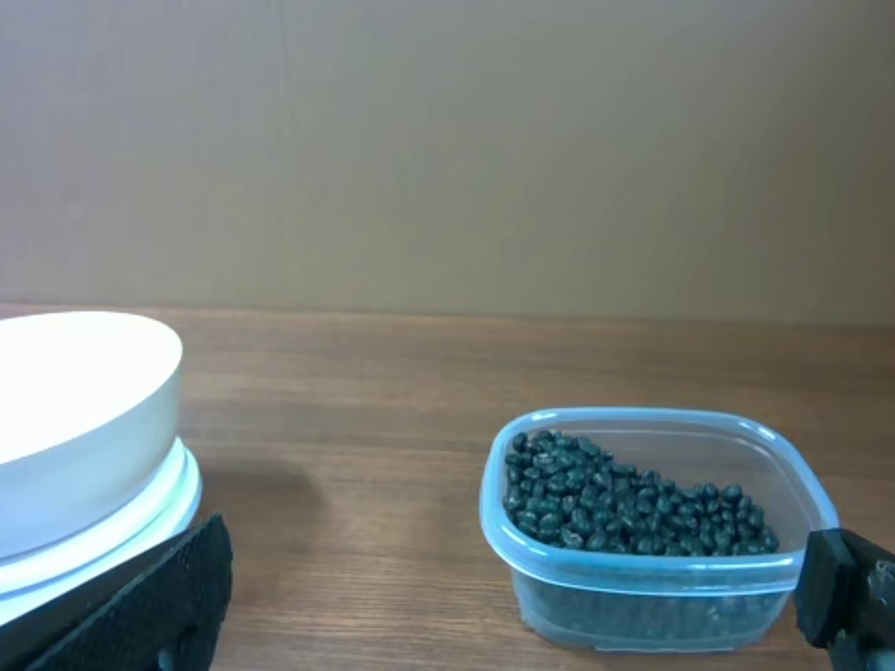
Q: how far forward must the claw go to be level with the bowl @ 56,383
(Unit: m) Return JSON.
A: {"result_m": 0.245}
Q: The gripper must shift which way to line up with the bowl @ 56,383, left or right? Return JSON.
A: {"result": "left"}
